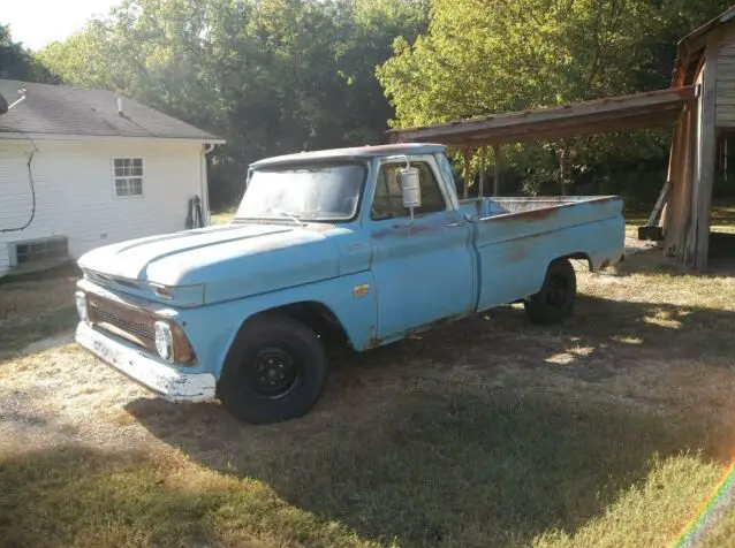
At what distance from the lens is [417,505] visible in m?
3.50

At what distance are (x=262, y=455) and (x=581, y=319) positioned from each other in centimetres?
451

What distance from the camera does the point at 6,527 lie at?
3404 mm

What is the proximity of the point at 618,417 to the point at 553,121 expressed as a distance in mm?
7136

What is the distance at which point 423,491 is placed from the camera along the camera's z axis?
3637 millimetres

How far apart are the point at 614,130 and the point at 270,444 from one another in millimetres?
11691

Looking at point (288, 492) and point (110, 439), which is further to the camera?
point (110, 439)

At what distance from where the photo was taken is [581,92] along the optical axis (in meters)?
17.5

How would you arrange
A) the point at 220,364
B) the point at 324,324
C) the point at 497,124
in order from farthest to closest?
the point at 497,124 > the point at 324,324 > the point at 220,364

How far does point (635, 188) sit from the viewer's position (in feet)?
88.2

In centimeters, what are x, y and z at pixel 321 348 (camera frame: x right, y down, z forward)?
(-34, 55, 471)

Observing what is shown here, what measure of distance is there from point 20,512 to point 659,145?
70.0ft

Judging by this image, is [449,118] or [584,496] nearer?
[584,496]

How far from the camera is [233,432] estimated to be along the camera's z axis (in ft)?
15.1

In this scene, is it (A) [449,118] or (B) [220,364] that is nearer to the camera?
(B) [220,364]

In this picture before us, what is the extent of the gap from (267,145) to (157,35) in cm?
1005

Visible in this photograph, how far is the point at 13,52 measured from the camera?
31.7m

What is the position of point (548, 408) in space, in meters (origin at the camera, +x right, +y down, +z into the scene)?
(1.35, 1.00, 4.73)

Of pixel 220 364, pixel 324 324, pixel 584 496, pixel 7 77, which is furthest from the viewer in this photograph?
pixel 7 77

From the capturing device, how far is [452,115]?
19.0m

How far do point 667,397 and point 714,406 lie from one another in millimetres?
327

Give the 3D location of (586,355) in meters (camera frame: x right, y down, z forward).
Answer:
(2.08, 0.77, 6.03)

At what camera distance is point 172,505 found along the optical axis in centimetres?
358
